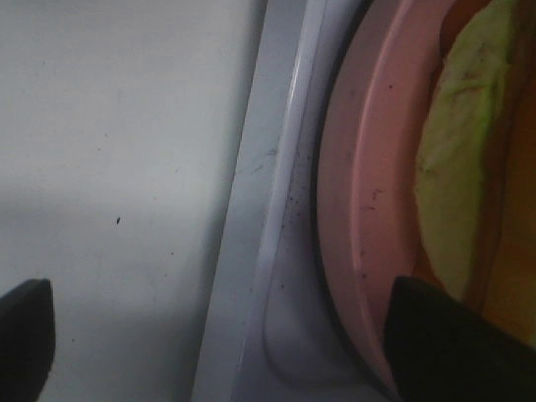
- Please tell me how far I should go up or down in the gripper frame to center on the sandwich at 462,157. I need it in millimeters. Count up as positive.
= 13
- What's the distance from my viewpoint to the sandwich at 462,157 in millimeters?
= 196
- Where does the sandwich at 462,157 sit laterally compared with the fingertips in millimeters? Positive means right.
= 97
